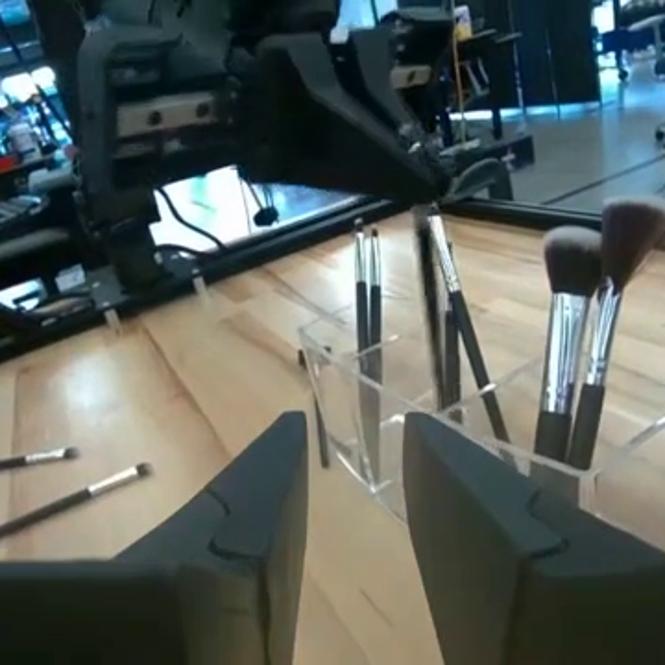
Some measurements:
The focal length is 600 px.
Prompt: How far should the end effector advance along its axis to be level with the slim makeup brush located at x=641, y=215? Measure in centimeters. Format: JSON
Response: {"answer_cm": 11.5}

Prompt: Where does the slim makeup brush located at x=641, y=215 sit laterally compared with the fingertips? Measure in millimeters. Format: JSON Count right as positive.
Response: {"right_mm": 109}

